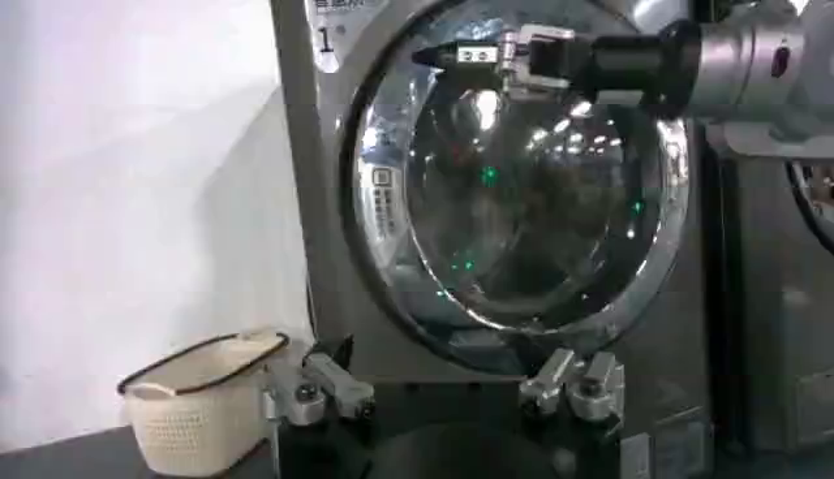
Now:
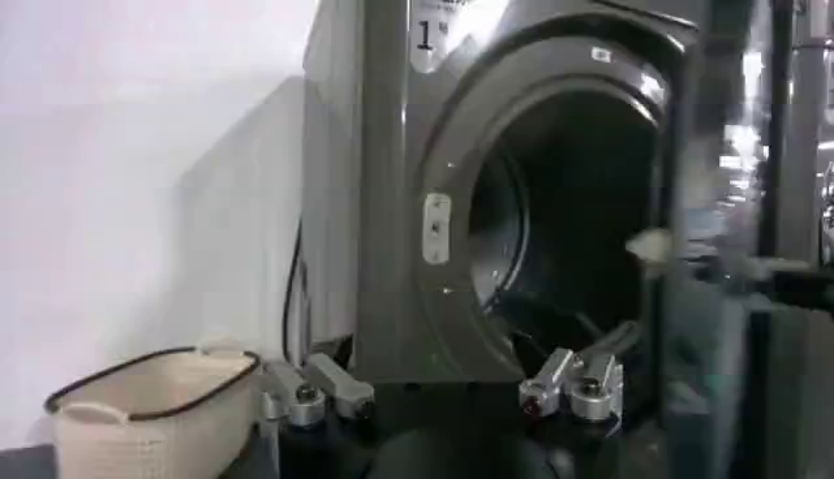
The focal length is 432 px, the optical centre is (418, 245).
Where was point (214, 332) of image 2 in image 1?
[251, 320]
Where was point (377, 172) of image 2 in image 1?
[307, 164]
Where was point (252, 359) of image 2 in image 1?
[281, 339]
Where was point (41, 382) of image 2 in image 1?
[119, 370]
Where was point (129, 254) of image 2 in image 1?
[171, 263]
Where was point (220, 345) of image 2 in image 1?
[258, 331]
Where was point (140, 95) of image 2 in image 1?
[155, 126]
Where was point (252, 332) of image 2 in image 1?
[283, 319]
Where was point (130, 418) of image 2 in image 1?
[177, 393]
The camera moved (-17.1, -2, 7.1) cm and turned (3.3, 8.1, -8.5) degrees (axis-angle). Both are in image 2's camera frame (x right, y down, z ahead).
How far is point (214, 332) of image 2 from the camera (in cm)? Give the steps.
Same point in image 1: (251, 320)
Lens distortion: small
With the camera's turn undone = (251, 320) rotated by (-3.3, -8.1, 8.5) degrees = (162, 320)
Parallax in x = 162 - 214 = -52 px
Pixels from centre = 162 - 418 = -256 px
Depth = (focal length * move right - pixels from centre * move ahead) / parallax = (432 * (-17.1) - (-256) * 7.1) / (-52) = (-7387.2 - (-1817.6)) / (-52) = -5569.6 / (-52) = 107.1 cm
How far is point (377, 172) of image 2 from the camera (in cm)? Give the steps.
Same point in image 1: (307, 164)
Lens distortion: small
With the camera's turn undone = (307, 164) rotated by (-3.3, -8.1, 8.5) degrees = (253, 166)
Parallax in x = 253 - 377 = -124 px
Pixels from centre = 253 - 418 = -165 px
Depth = (focal length * move right - pixels from centre * move ahead) / parallax = (432 * (-17.1) - (-165) * 7.1) / (-124) = (-7387.2 - (-1171.5)) / (-124) = -6215.7 / (-124) = 50.1 cm
